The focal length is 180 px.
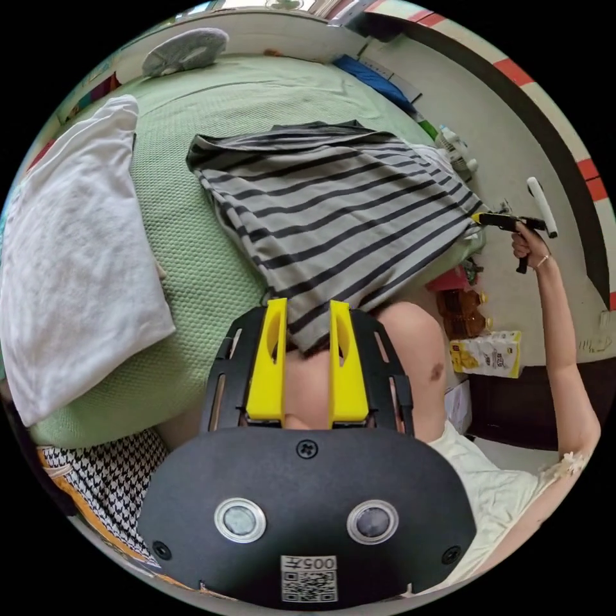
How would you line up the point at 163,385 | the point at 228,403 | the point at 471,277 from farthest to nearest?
the point at 471,277
the point at 163,385
the point at 228,403

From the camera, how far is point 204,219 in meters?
0.20

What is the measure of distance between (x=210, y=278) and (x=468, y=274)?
1.17 m

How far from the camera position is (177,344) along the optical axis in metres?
0.19

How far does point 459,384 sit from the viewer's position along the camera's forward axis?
1.17 metres

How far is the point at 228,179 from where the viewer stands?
0.656 feet

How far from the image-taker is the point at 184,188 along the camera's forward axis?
7.35 inches

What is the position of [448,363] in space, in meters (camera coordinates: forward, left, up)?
(1.104, -1.049, -0.383)

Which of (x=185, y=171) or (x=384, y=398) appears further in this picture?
(x=185, y=171)

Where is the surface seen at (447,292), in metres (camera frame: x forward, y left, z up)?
(0.995, -0.910, 0.134)

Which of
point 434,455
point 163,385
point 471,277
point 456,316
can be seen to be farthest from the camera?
point 456,316

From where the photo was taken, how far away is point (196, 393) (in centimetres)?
20.4

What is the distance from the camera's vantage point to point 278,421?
2.46 inches

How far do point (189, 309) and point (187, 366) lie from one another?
0.07 metres

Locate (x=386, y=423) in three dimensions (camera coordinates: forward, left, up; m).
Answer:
(0.060, -0.030, -0.044)

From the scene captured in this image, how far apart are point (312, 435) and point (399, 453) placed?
0.03m

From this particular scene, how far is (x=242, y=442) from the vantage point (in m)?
0.05

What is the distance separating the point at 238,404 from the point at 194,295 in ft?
0.61

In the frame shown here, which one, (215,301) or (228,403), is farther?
(215,301)

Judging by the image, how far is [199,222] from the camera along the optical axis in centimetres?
19.8

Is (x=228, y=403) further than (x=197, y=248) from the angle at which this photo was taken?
No

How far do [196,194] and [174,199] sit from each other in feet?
0.11

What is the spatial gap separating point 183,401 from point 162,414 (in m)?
0.05
